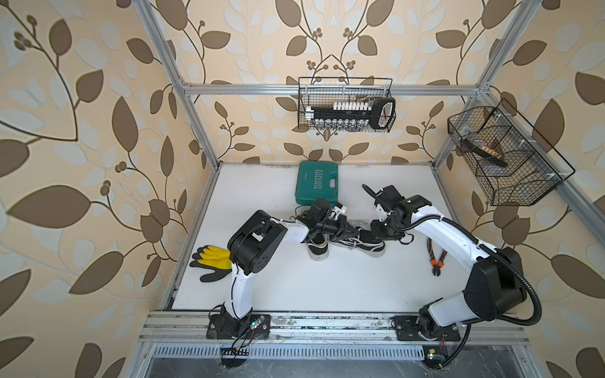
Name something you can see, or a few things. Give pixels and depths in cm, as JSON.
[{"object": "black brush in basket", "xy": [481, 147], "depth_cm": 76.6}, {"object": "green plastic tool case", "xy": [316, 180], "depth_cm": 109.2}]
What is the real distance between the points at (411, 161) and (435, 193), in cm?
22.7
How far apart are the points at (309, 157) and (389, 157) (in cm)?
42.4
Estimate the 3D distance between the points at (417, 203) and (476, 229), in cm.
57.6
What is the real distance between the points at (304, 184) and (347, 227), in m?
0.319
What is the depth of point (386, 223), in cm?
72.6
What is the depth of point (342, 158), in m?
1.250
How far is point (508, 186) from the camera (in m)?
0.617
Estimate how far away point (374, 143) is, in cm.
116.9
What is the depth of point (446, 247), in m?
0.523
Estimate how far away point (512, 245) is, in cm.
80.7
